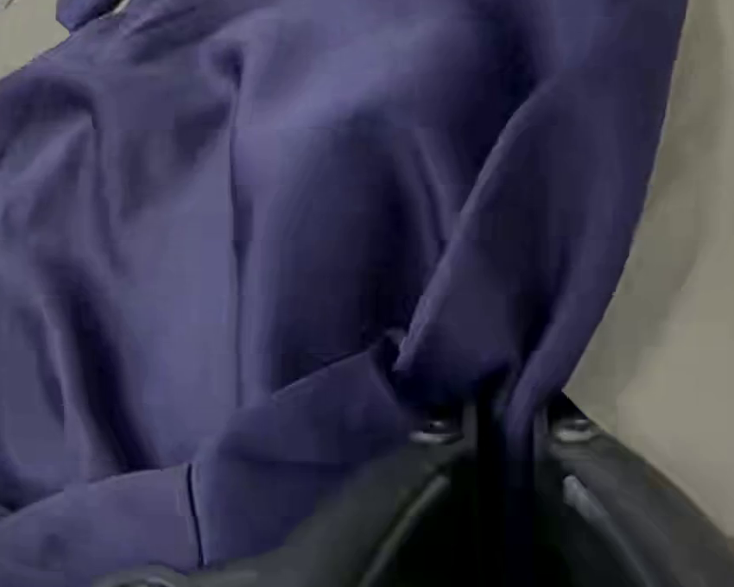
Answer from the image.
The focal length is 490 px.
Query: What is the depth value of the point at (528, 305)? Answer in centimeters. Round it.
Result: About 11 cm
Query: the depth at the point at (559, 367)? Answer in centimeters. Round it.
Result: About 11 cm
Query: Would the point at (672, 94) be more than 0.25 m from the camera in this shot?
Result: Nope
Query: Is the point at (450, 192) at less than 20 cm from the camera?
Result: Yep
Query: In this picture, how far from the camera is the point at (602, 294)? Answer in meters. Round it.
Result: About 0.11 m
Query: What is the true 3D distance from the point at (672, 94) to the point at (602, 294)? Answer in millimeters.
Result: About 67 mm
